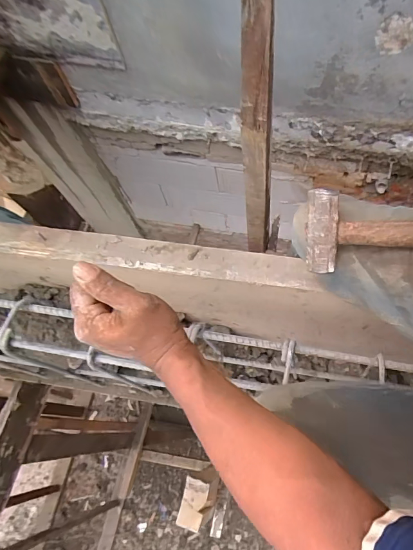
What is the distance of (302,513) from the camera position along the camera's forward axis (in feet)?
0.79

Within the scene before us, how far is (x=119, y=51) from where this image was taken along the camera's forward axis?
1254 mm

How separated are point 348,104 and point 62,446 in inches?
56.81

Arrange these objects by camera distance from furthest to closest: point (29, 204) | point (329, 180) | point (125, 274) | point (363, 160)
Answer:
point (329, 180), point (363, 160), point (29, 204), point (125, 274)

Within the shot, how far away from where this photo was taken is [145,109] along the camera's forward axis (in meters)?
1.46

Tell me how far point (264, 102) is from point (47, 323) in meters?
0.53

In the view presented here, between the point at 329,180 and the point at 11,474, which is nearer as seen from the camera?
the point at 11,474

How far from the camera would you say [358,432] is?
0.37 m

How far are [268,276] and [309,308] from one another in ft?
0.31

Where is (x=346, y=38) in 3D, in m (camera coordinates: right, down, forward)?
(0.400, -0.659, 0.994)

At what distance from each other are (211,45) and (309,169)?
63.8 centimetres

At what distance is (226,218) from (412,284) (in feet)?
5.88

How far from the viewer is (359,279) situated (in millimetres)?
443

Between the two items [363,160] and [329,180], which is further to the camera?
[329,180]

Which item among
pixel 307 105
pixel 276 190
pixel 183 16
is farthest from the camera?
pixel 276 190

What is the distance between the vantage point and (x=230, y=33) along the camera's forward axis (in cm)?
109.9

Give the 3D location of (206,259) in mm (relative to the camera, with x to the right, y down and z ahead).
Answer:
(6, -22, 553)

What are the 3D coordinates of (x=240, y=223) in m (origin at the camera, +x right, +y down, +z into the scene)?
(0.223, -0.299, 2.184)

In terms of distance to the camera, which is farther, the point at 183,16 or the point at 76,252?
the point at 183,16

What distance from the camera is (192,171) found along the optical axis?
1.81 metres

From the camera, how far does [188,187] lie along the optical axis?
6.392ft

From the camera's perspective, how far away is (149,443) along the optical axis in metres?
1.99

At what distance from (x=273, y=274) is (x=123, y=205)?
6.032 ft
